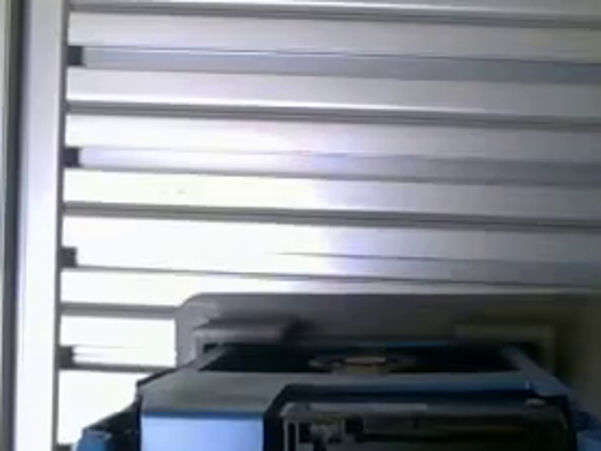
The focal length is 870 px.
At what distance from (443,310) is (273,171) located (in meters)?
0.085

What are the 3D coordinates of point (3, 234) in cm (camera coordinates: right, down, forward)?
(-11.6, 0.4, 35.1)

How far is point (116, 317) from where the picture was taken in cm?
34.6

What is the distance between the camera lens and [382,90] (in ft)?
1.106

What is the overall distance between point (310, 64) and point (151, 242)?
0.093 m

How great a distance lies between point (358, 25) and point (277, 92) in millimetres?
41

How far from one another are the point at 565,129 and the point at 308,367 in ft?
0.466

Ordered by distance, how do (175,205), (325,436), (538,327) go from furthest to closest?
1. (175,205)
2. (538,327)
3. (325,436)

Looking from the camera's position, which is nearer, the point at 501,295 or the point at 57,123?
the point at 501,295

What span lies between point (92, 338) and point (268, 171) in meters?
0.096

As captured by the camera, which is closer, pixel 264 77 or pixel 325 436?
pixel 325 436

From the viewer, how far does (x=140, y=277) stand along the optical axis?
0.346 m

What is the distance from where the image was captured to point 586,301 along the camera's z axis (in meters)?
0.323

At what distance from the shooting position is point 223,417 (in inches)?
7.20

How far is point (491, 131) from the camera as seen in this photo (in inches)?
13.07

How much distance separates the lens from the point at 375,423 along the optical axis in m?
0.184

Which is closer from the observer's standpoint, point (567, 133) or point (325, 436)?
point (325, 436)

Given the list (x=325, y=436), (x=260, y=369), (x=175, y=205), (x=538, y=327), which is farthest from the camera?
(x=175, y=205)

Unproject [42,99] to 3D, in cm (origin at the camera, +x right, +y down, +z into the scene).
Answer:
(-10.1, -4.9, 35.3)

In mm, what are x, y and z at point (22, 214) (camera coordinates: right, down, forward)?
(-109, -4, 352)

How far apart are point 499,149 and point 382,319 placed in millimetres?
80

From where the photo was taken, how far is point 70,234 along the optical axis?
0.350m

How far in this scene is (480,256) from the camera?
13.03 inches
